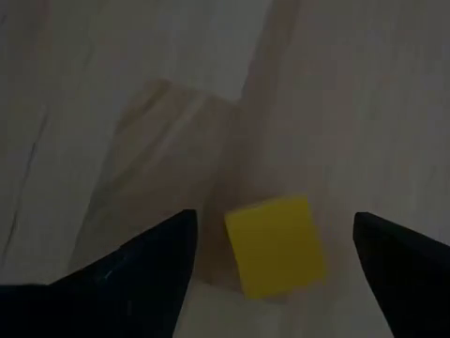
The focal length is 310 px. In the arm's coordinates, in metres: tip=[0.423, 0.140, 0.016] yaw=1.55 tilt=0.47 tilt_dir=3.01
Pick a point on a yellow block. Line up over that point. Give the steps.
Yellow block: at (276, 243)
Going straight down, the gripper lands at: (279, 223)
Offset right in the picture ≈ -0.002 m
Offset up in the picture ≈ -0.006 m
Picture right, in the arm's axes = (cos(yaw), sin(yaw)) = (cos(1.55), sin(1.55)) = (0.021, 1.000)
Picture up, in the arm's axes = (-sin(yaw), cos(yaw)) = (-1.000, 0.021)
Move = offset right × picture right + offset up × picture up = -0.002 × (0.021, 1.000) + (-0.006) × (-1.000, 0.021) = (0.006, -0.002) m
Goal = tip + move = (0.423, 0.140) + (0.006, -0.002) = (0.429, 0.138) m
Distance to move = √(0.006² + (-0.002)²) = 0.006 m
Lined up to begin with (within 0.02 m)? 0.006 < 0.02, so yes
